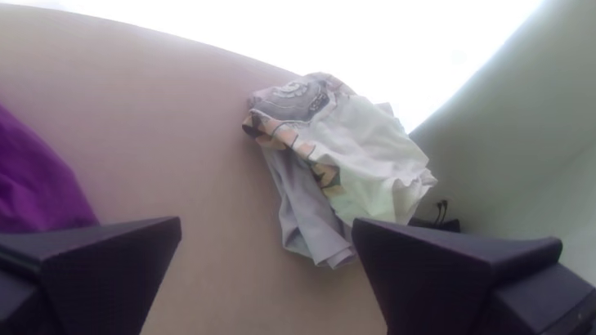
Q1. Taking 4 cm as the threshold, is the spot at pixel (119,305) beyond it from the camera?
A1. yes

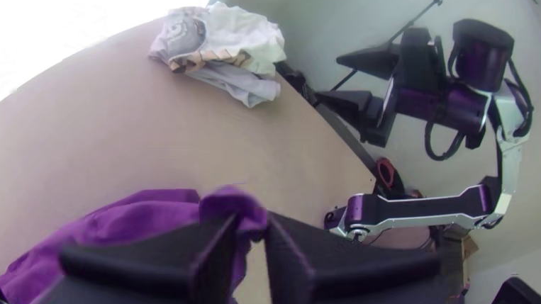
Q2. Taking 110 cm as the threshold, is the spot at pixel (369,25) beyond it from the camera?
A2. yes

